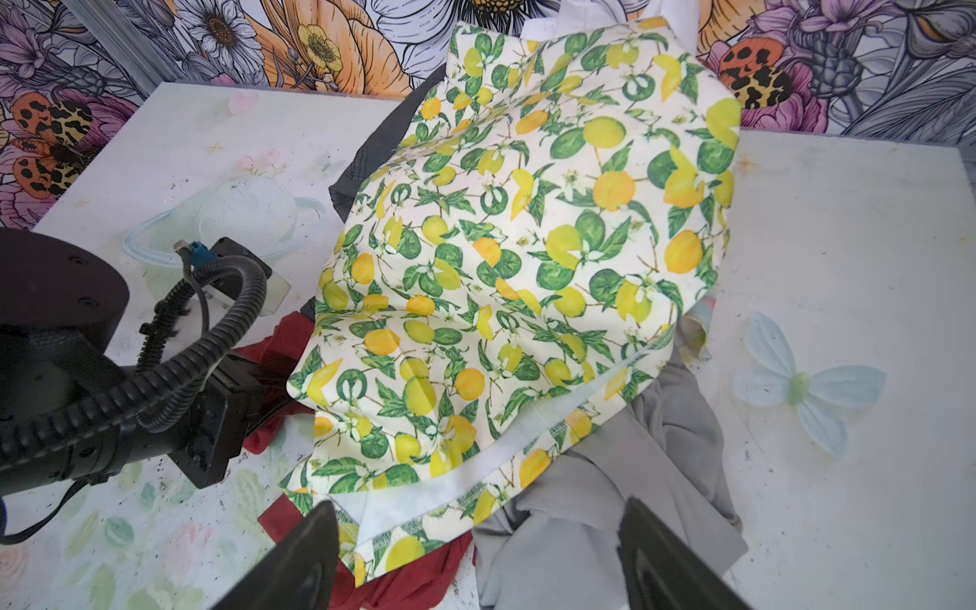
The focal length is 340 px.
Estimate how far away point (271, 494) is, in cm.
30.1
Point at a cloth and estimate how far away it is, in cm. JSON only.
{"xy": [652, 454], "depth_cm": 22.0}
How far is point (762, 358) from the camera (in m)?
0.298
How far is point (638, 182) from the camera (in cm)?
19.9
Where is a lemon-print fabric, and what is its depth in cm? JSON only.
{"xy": [530, 248], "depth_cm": 21.8}
